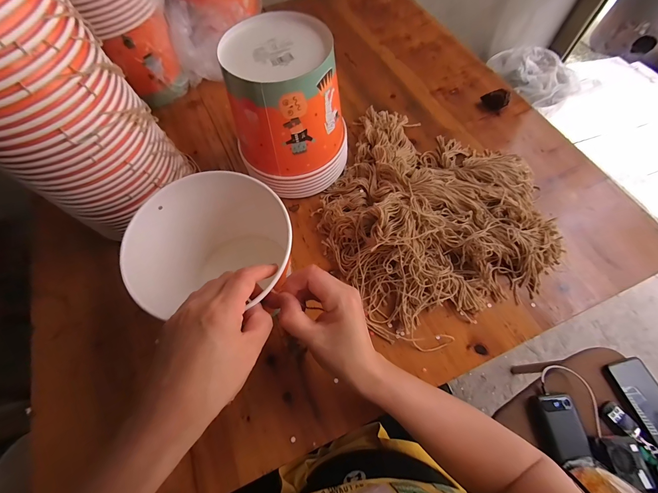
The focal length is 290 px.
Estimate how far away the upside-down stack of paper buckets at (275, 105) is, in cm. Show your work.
Opposite edges: (268, 11), (295, 199)
True size: about 26.6 cm
Size in the image = sqrt((295 - 268)^2 + (199 - 11)^2) = 190 px
Depth = focal length * true size / size in the image = 290 * 26.6 / 190 = 40.6 cm
